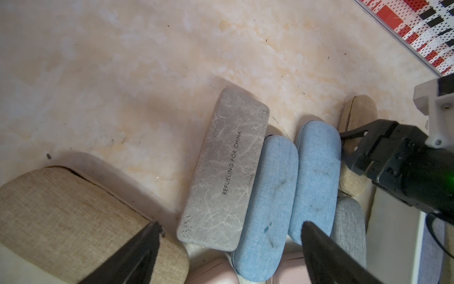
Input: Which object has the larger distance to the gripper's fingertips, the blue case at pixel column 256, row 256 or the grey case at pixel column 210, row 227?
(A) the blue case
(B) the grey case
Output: A
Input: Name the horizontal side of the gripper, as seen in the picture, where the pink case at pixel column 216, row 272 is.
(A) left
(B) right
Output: A
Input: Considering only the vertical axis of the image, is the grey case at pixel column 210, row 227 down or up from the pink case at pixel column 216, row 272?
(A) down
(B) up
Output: B
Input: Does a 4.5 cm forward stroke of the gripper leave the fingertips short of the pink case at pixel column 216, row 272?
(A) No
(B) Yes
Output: A
